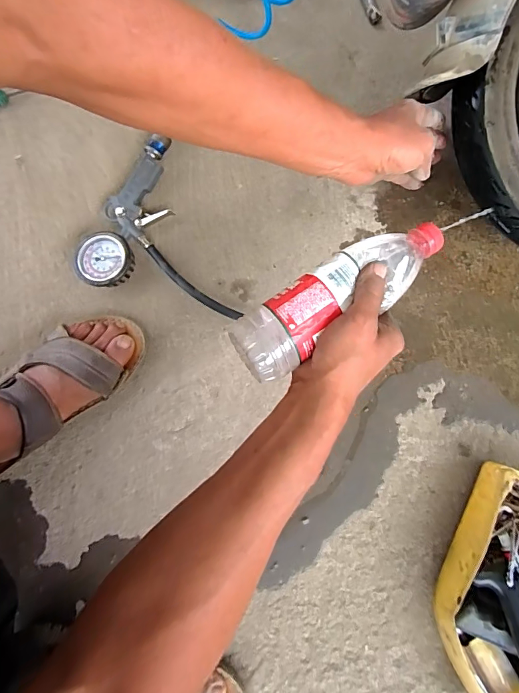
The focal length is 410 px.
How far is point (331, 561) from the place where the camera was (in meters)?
0.504

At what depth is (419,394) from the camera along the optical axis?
51.7 centimetres

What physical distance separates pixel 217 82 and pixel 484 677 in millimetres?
589

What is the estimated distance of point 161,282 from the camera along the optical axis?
56.1 cm

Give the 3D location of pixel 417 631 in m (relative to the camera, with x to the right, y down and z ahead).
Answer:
(0.178, 0.310, 0.485)

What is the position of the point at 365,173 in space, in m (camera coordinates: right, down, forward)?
(0.094, -0.155, 0.342)

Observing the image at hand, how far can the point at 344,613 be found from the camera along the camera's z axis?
1.622ft

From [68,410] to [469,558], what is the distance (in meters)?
0.471

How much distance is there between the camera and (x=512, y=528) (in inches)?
18.33

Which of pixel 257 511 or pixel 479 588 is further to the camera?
pixel 479 588

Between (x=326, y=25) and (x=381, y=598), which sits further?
(x=326, y=25)

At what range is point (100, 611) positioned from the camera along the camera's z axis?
30.0 centimetres

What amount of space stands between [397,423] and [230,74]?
42.7cm

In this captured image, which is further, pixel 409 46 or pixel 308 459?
pixel 409 46

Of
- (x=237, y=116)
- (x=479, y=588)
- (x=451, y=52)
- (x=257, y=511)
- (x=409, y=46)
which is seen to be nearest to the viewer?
(x=237, y=116)

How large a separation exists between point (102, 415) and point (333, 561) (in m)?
0.329

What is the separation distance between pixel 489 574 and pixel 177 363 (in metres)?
0.423

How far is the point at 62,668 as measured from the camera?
28.4 cm

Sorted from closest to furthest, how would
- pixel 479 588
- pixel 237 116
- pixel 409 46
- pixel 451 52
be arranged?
pixel 237 116 < pixel 451 52 < pixel 479 588 < pixel 409 46

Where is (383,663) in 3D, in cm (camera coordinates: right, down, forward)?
(13.7, 33.8, 48.3)

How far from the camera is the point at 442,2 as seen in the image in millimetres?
359

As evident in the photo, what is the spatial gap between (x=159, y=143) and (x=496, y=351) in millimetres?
532

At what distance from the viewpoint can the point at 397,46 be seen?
0.535 m
